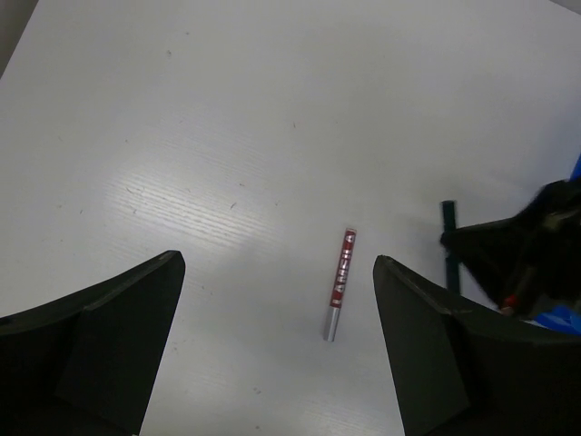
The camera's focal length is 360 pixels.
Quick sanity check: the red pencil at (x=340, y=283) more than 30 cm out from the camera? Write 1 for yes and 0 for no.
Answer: 1
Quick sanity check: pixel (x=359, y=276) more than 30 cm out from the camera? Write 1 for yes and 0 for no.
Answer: 1
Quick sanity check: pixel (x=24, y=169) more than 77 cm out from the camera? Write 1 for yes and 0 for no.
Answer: 0
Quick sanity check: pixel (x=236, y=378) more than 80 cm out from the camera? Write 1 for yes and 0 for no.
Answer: 0
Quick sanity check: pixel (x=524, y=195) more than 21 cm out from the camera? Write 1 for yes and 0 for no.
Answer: 1
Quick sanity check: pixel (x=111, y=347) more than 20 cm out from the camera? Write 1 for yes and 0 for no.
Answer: 0
